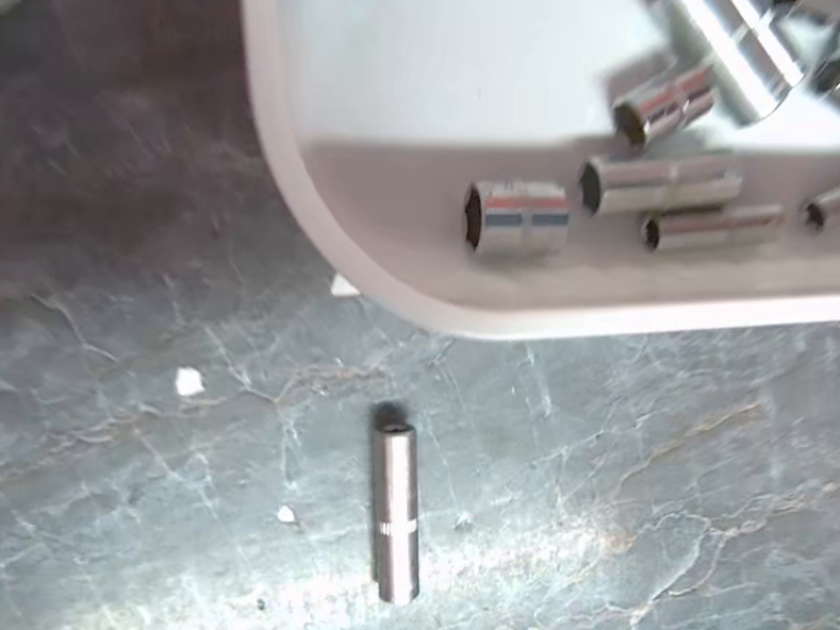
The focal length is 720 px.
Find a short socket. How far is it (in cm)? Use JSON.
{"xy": [677, 95], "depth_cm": 20.7}
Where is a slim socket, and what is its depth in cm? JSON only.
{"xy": [621, 183], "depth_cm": 20.4}
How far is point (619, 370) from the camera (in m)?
0.230
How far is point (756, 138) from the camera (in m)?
0.233
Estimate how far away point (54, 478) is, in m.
0.182
